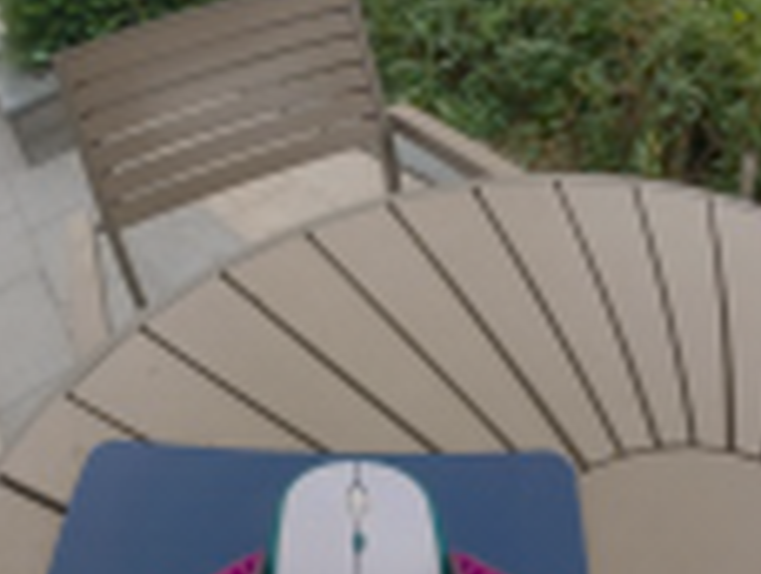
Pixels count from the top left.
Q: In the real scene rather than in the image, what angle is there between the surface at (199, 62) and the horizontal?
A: Around 68°
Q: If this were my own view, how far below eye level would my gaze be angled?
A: Around 40°
